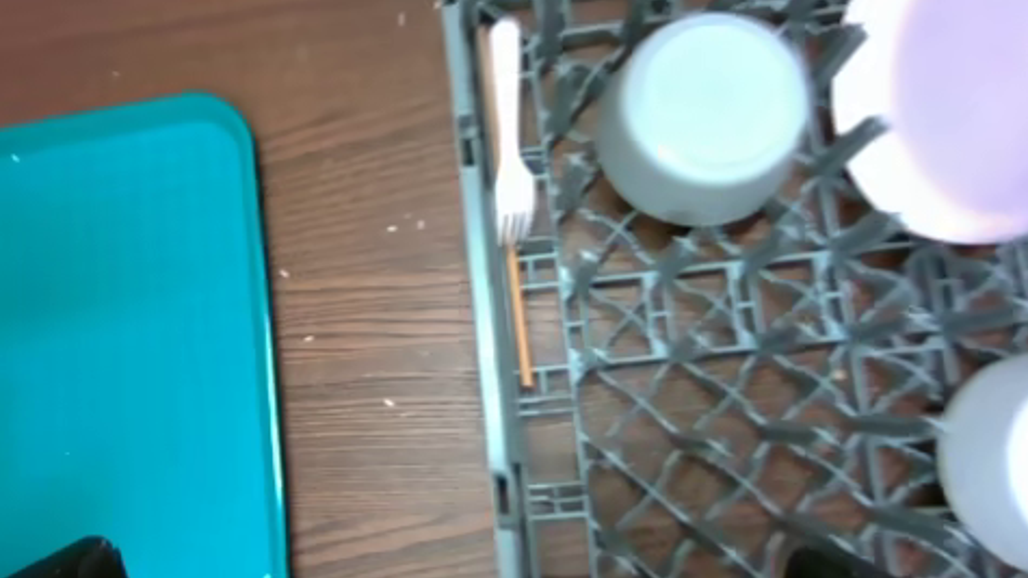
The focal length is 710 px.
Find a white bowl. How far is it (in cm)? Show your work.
Pixel: (706, 117)
Opposite edges: (662, 220), (740, 16)
Span in pixels = sqrt((740 - 662)^2 + (220 - 16)^2) = 218 px
Actual span: about 11.3 cm
Depth = focal length * actual span / span in pixels = 710 * 11.3 / 218 = 36.8 cm
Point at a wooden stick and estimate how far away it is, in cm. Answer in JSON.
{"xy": [518, 312], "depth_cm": 43.7}
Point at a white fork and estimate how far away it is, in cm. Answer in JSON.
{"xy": [509, 128], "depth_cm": 43.8}
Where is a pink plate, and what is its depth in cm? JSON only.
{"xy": [1000, 83], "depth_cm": 33.7}
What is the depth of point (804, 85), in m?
0.36
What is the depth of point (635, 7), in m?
0.42
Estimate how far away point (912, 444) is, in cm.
40.7
